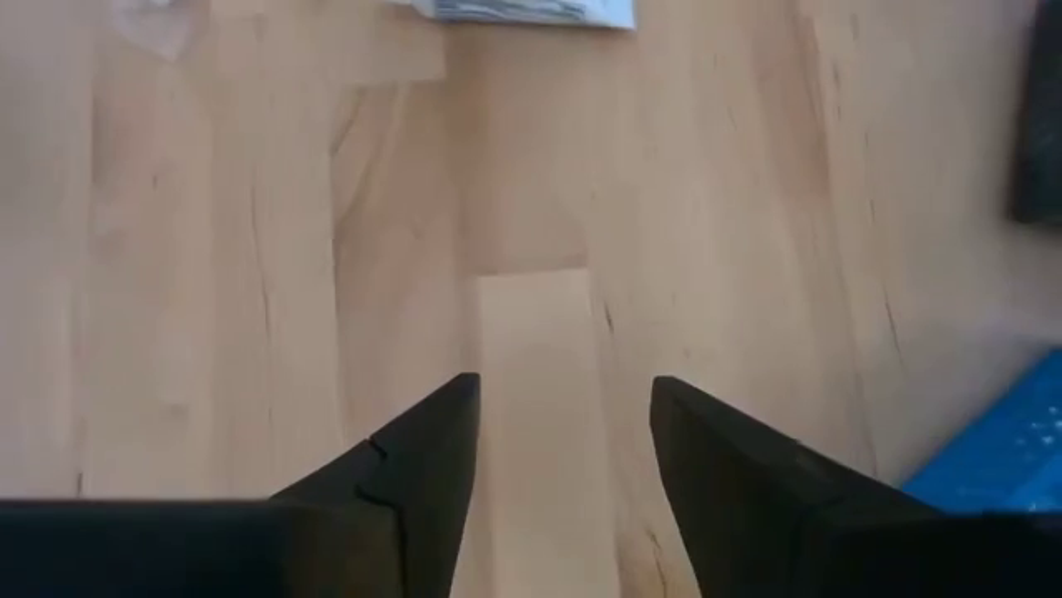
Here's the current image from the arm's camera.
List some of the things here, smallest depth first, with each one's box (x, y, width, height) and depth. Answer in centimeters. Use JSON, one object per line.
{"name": "blue plastic object", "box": [903, 350, 159, 163], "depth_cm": 15.0}
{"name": "black object", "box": [1011, 0, 51, 224], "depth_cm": 18.1}

